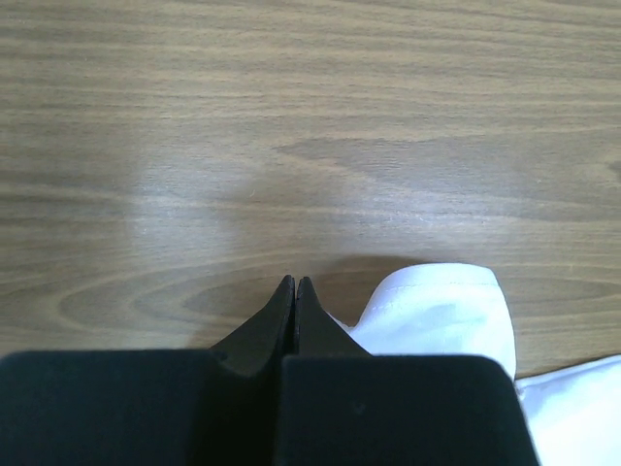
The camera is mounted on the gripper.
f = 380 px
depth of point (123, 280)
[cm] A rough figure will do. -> 18cm
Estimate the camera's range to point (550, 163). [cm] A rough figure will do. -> 21cm
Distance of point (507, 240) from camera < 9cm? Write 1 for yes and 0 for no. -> 0
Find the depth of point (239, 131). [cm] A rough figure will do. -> 18cm
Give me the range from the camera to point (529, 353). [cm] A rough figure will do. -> 21cm
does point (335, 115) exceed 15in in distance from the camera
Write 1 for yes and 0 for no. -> 0
